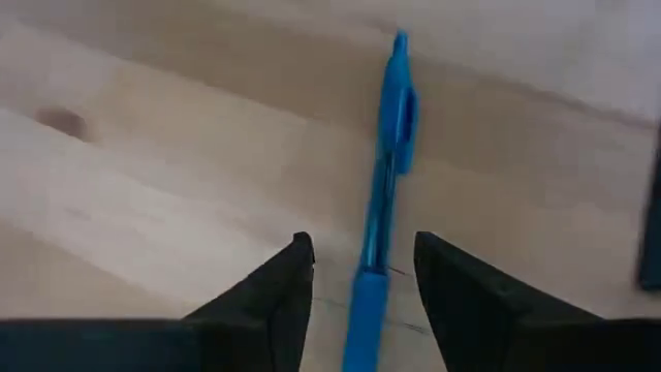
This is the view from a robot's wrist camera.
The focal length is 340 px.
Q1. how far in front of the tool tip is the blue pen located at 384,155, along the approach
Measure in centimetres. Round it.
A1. ~3 cm.

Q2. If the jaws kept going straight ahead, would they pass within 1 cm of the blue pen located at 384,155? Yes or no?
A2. No.

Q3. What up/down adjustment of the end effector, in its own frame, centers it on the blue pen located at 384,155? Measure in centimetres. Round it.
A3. Up: 2 cm.

